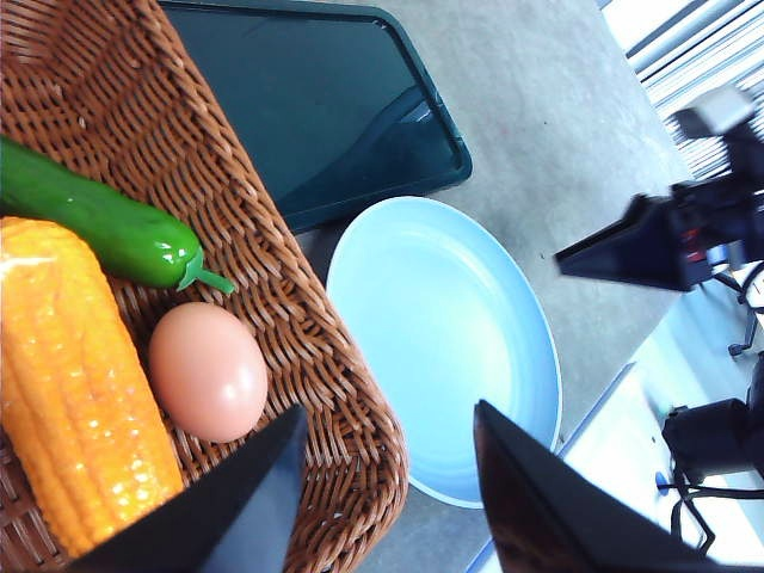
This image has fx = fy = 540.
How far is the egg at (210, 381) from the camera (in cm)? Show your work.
Physical span ≈ 6.0 cm
Opposite edges: (184, 303), (230, 441)
Span in the image = √((230 - 184)² + (441 - 303)²) = 145 px
Depth = focal length · physical span / span in the image = 540 · 6.0 / 145 = 22.3 cm
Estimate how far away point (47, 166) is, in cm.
21.8
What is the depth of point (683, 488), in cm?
51.5
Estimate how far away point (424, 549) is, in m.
0.306
